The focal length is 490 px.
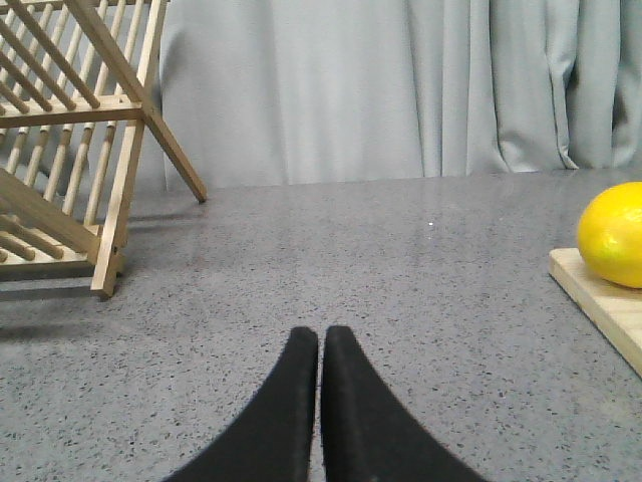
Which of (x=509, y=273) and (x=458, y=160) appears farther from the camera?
(x=458, y=160)

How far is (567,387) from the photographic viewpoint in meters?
0.260

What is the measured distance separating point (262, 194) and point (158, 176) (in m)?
0.164

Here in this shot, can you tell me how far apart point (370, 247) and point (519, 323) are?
0.558 feet

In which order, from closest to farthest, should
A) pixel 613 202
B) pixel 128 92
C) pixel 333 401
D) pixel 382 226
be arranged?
pixel 333 401 → pixel 613 202 → pixel 128 92 → pixel 382 226

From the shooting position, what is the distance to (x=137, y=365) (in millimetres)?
310

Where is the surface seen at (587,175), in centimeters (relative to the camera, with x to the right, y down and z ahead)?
(34.4, -5.9, 64.5)

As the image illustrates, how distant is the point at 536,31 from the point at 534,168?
0.181 m

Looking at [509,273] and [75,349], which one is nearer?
[75,349]

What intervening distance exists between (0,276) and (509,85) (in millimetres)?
623

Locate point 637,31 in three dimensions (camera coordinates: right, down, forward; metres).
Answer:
(0.393, -0.235, 0.620)

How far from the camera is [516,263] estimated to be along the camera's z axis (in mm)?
407

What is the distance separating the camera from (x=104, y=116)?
467 millimetres

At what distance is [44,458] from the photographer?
0.240 meters

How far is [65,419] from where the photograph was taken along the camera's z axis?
0.266m

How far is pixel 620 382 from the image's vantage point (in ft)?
0.853

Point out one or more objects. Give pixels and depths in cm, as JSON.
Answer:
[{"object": "wooden drying rack", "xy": [82, 118], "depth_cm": 46.8}, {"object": "lemon", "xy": [614, 234], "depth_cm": 29.4}]

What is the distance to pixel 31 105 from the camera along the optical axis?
0.465m
